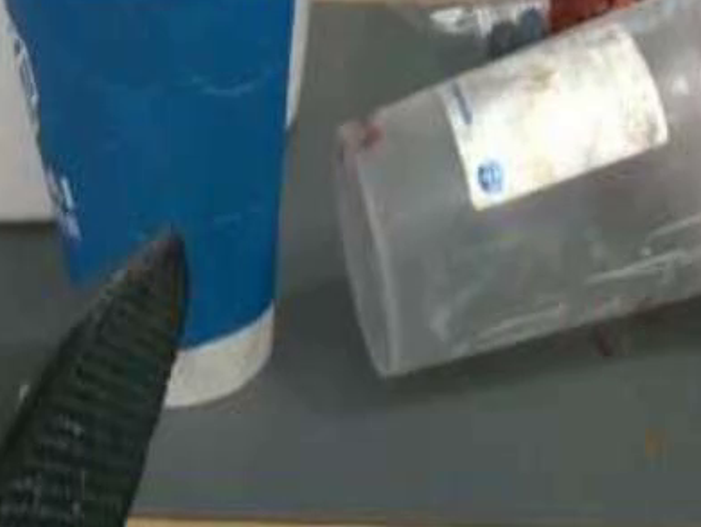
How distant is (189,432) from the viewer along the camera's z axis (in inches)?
9.80

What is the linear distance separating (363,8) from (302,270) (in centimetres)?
27.3

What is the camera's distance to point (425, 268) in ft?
0.76

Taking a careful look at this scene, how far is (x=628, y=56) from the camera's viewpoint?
240 mm

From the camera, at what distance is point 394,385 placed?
26.0cm

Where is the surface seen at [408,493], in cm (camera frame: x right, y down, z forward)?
(1.6, 4.3, 22.7)

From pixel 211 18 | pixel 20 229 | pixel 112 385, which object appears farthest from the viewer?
pixel 20 229

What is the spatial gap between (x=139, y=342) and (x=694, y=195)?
7.02 inches

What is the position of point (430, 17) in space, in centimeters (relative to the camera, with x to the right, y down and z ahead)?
(4.8, -11.0, 51.0)

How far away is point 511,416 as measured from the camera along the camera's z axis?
0.807ft

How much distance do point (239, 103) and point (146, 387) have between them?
0.12 metres

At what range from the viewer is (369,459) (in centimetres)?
23.7

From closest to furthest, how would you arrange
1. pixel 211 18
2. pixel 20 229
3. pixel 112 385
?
pixel 112 385, pixel 211 18, pixel 20 229

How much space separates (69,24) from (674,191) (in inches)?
6.34

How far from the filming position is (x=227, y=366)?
25.7 centimetres

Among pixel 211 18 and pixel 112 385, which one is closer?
pixel 112 385

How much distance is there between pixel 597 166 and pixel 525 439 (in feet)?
0.20

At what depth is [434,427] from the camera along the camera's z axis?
0.24 meters

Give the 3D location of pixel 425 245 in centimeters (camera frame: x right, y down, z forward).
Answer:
(2.0, -0.4, 23.1)

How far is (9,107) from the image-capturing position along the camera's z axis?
313 millimetres

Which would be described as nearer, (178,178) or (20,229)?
(178,178)

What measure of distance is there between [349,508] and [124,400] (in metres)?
0.12
